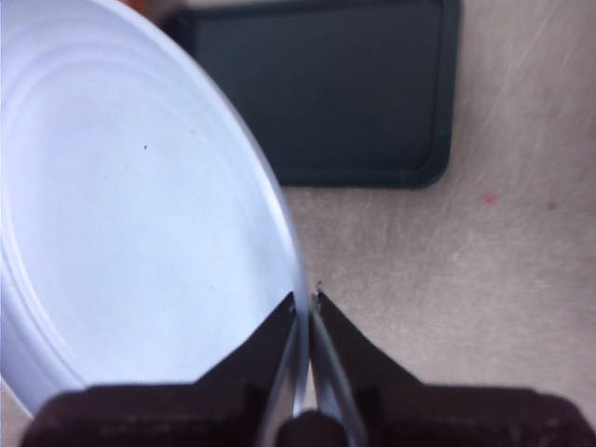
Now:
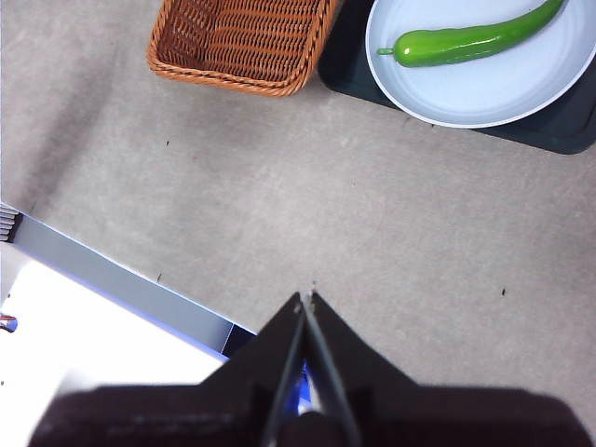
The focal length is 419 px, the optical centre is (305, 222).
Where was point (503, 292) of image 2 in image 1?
hidden
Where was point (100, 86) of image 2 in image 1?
out of view
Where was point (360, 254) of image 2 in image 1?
hidden
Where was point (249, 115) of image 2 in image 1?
hidden
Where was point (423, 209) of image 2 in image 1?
hidden
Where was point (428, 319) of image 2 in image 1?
hidden
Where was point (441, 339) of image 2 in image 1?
out of view
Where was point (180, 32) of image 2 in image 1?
out of view
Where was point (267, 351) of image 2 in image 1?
on the gripper
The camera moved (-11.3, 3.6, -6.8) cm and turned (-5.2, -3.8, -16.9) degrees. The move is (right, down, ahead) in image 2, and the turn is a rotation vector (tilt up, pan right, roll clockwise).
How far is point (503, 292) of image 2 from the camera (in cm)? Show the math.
Same point in image 1: hidden, so can't triangulate
Estimated depth ≈ 35.7 cm
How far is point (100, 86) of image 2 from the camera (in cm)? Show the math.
Same point in image 1: out of view, so can't triangulate
Estimated depth ≈ 54.1 cm
